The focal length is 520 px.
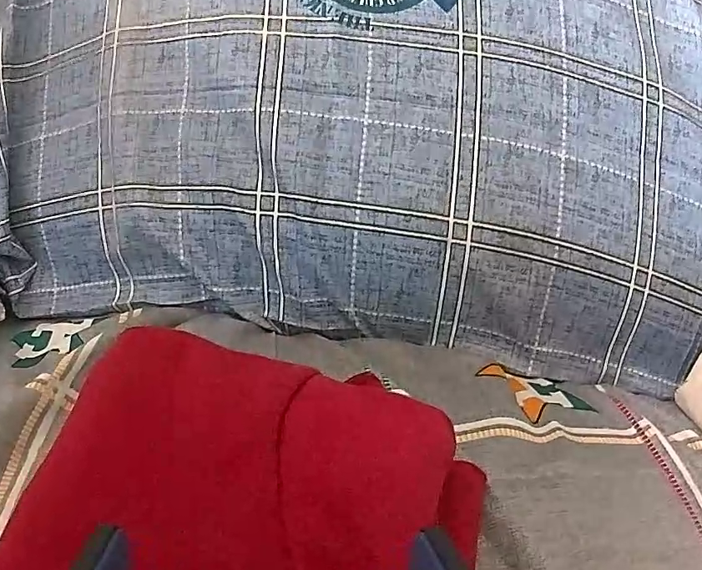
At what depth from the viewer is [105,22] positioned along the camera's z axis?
0.396 meters

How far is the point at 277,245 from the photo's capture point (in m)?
0.403

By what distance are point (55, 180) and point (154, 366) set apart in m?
0.286

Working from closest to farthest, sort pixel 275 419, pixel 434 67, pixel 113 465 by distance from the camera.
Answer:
pixel 113 465 → pixel 275 419 → pixel 434 67

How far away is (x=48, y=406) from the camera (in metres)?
0.287

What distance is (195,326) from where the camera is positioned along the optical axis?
403 mm

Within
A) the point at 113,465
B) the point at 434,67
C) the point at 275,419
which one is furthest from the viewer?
the point at 434,67

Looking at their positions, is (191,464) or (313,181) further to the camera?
(313,181)

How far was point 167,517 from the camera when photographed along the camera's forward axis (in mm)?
168

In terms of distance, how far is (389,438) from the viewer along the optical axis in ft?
0.681

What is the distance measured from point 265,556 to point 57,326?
347 mm

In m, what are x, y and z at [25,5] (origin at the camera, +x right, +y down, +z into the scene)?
(-0.305, -0.312, 0.395)

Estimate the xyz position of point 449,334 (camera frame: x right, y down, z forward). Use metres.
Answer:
(0.082, 0.038, 0.418)

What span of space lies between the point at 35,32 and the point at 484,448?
1.785 ft

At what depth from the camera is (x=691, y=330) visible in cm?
37.2

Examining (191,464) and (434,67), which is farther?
(434,67)

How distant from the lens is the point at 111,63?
399mm

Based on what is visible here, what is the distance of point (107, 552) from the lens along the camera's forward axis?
0.085 m

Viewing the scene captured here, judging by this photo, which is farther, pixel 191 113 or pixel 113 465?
pixel 191 113

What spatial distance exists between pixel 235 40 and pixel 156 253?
0.195 metres

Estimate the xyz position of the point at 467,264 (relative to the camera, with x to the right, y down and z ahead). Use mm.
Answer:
(89, -18, 388)

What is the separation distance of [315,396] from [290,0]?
330 millimetres

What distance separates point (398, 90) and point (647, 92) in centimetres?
20.9
